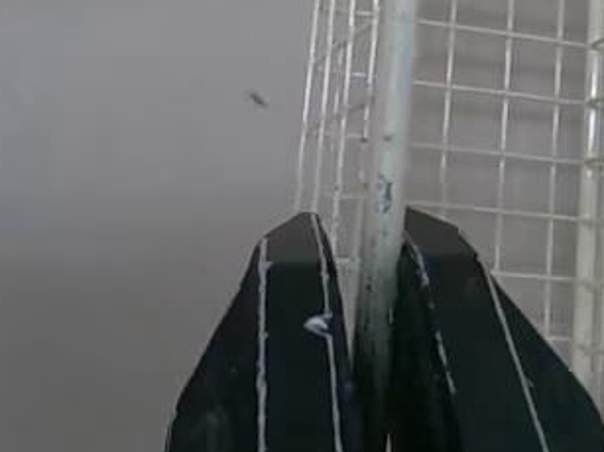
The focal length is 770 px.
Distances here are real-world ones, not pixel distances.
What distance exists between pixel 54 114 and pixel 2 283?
39mm

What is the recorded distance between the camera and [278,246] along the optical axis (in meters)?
0.079

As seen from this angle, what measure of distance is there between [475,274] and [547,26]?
13.3cm

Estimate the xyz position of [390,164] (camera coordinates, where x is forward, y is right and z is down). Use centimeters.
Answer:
(7.6, 0.9, -0.6)

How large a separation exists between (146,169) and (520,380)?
0.124 metres

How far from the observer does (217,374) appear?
0.067m

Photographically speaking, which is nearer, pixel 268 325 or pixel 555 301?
pixel 268 325

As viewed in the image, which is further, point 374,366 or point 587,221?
point 587,221

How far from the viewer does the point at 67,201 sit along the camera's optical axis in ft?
0.562

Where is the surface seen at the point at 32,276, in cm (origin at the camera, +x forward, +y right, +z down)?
(16.9, -5.9, 1.1)

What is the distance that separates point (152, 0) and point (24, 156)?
0.046 meters

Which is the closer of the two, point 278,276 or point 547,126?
point 278,276

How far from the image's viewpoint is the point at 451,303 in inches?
2.78

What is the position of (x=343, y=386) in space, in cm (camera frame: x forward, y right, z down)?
(6.4, 0.3, 1.3)

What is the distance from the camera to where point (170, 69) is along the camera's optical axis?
6.92 inches

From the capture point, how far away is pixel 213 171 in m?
0.176

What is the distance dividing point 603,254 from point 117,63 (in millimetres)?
120

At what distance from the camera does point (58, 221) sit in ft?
0.560

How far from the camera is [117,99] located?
0.174 meters

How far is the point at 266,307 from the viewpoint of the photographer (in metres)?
0.071
